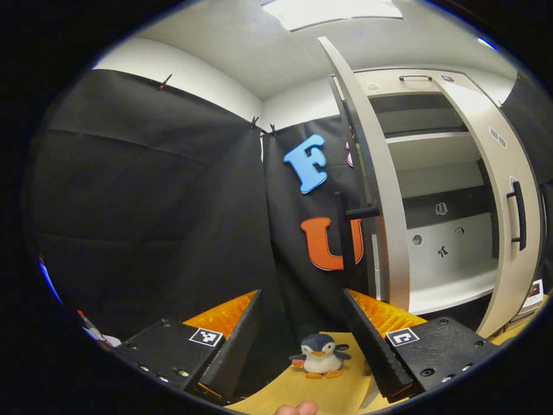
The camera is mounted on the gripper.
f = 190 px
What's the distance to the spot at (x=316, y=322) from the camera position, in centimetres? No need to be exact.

85 centimetres

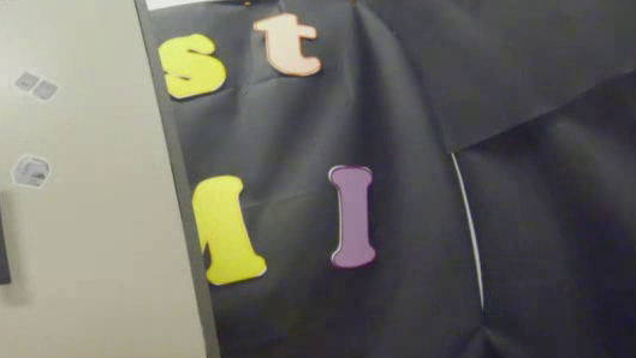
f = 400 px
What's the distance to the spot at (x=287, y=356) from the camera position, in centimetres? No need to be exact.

94 centimetres

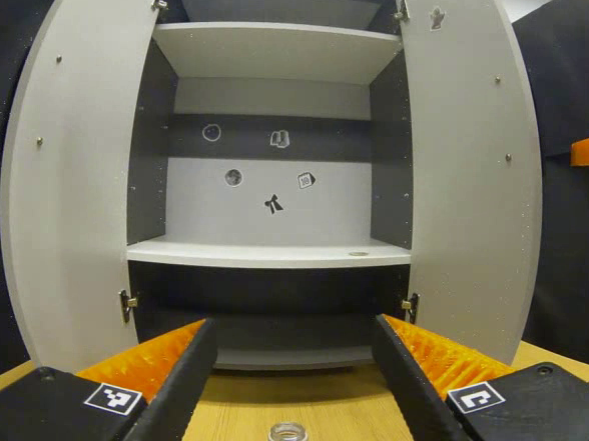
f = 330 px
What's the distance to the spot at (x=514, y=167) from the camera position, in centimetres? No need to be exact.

25 centimetres

